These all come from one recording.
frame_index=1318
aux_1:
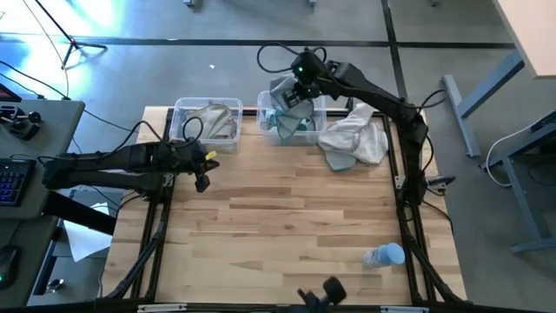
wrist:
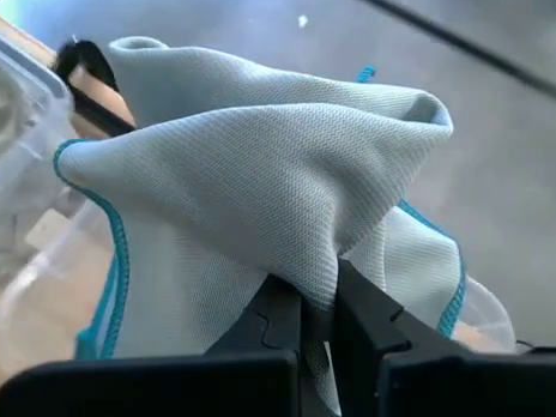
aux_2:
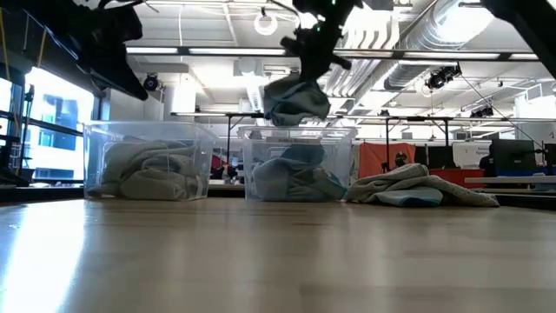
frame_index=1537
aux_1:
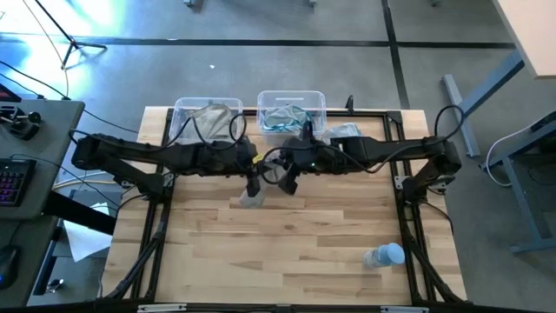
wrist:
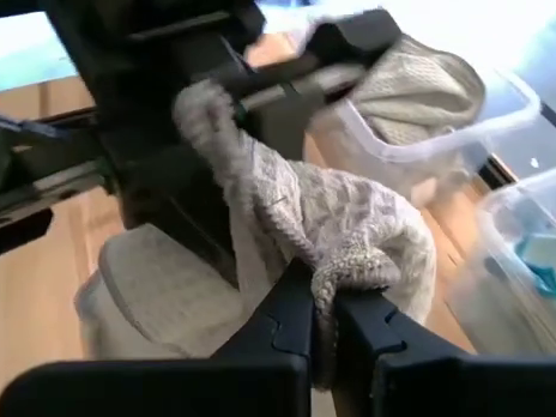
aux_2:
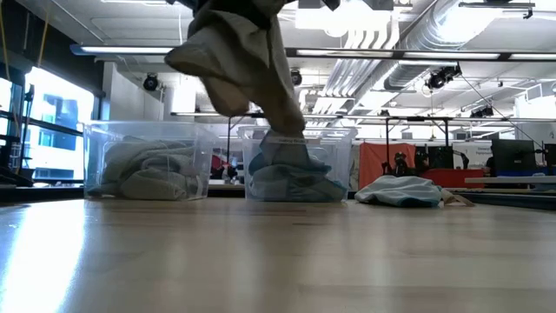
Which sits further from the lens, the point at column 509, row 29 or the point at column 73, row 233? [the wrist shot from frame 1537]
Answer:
The point at column 509, row 29
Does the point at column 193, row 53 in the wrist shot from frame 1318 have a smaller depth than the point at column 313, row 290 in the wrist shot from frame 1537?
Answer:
No
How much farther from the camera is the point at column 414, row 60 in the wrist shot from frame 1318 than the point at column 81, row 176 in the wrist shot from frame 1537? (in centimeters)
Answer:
148.4cm
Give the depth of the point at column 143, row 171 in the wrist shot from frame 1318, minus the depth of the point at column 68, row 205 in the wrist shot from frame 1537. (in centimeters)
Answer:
-37.3cm
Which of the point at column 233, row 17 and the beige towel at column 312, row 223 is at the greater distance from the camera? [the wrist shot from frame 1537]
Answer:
The point at column 233, row 17
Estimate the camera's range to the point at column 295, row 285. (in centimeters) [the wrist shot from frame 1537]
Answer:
8.7cm
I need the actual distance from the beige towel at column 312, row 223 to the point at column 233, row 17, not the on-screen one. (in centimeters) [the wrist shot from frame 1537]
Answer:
7.7cm
